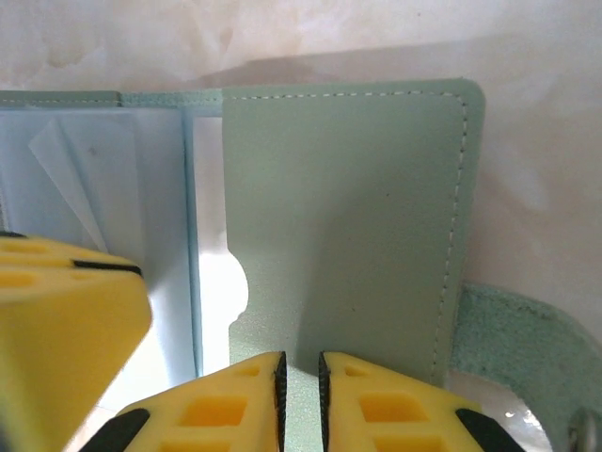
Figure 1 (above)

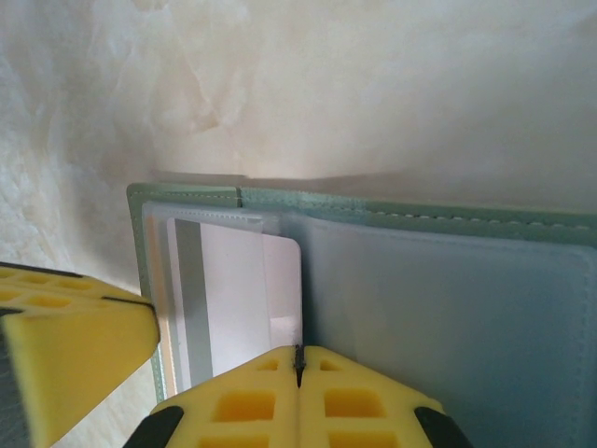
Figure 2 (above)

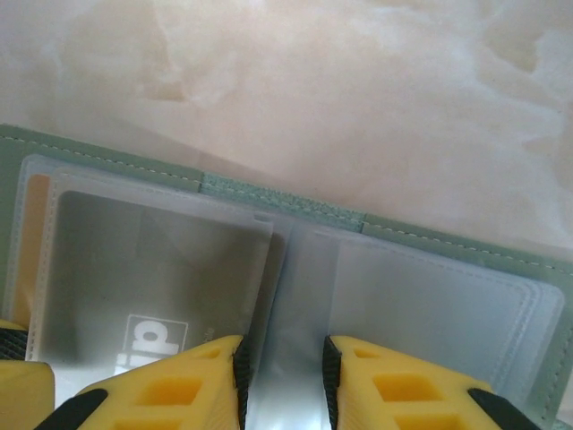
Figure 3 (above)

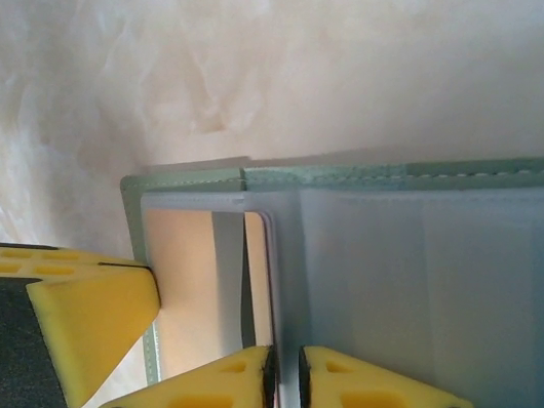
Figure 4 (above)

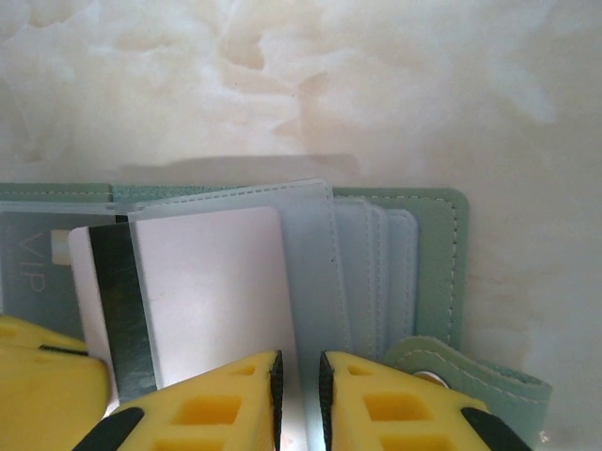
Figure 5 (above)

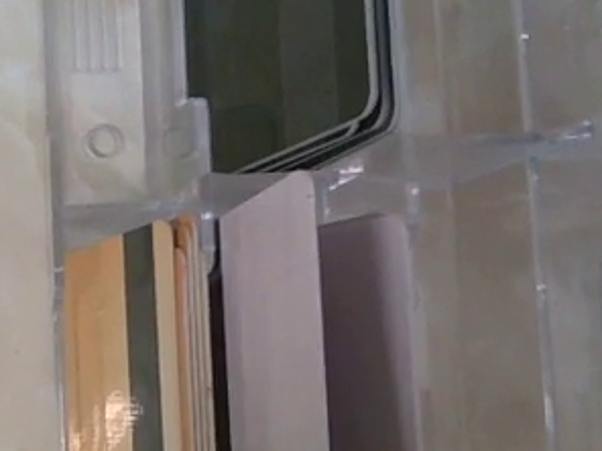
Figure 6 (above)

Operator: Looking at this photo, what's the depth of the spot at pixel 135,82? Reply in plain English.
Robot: Close to 17.2 cm.
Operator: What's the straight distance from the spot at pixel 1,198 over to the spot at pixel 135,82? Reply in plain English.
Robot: Roughly 3.7 cm.
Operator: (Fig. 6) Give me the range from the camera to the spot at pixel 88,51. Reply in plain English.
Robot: That's 17.2 cm.
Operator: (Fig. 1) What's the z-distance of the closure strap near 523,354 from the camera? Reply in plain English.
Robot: About 7.5 cm from the camera.
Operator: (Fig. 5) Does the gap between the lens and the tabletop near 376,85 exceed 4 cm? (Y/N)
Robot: Y.
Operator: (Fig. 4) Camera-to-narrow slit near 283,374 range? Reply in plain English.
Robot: About 9.7 cm.
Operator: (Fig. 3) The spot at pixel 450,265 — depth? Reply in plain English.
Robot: 8.7 cm, roughly.
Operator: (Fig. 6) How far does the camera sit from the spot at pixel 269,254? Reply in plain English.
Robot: The depth is 8.7 cm.
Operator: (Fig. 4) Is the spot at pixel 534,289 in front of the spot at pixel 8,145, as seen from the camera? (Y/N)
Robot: Y.
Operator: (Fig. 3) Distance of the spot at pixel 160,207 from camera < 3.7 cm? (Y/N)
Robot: N.
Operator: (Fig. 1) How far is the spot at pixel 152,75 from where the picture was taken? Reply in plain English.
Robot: Depth: 10.9 cm.
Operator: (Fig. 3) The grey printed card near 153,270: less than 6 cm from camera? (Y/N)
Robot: N.
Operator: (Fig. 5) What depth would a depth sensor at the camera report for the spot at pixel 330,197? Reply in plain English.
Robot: Its depth is about 9.1 cm.
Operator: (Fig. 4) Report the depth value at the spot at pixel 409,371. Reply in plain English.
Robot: Depth: 7.4 cm.
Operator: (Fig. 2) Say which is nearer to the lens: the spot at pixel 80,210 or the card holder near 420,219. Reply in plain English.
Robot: The closer one is the card holder near 420,219.
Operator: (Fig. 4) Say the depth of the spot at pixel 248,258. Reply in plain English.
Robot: About 10.0 cm from the camera.
